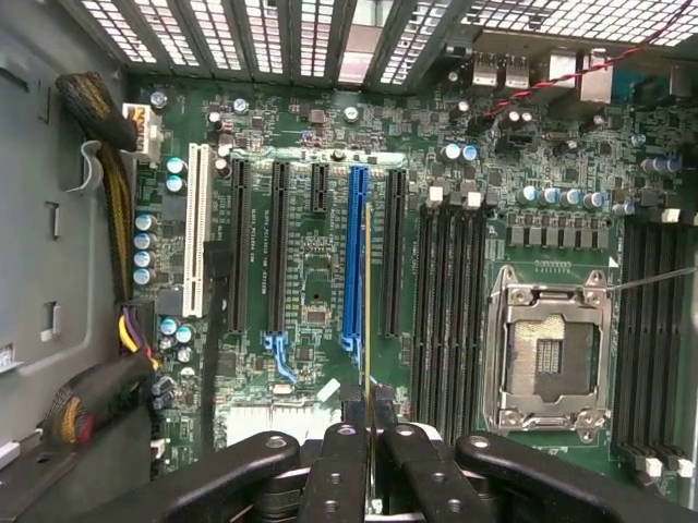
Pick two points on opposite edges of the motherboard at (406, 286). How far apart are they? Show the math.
Real size: about 30.8 cm
Edge pixels: (134, 276), (681, 297)
Size in pixels = sqrt((681 - 134)^2 + (297 - 276)^2) = 547 px
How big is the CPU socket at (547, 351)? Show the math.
Real size: about 8.3 cm
Edge pixels: (544, 430), (551, 285)
Size in pixels = sqrt((551 - 544)^2 + (430 - 285)^2) = 145 px
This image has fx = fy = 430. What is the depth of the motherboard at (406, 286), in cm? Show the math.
Distance from the camera = focal length * real size / size in pixels = 430 * 30.8 / 547 = 24.2 cm
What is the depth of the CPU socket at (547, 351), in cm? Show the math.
Distance from the camera = focal length * real size / size in pixels = 430 * 8.3 / 145 = 24.6 cm
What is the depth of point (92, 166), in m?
0.174
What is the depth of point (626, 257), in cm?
25.2
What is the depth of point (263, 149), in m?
0.229
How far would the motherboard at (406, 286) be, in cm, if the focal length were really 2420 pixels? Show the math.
Distance from the camera = focal length * real size / size in pixels = 2420 * 30.8 / 547 = 136.3 cm
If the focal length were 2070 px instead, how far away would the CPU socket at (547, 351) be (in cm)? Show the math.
Distance from the camera = focal length * real size / size in pixels = 2070 * 8.3 / 145 = 118.5 cm
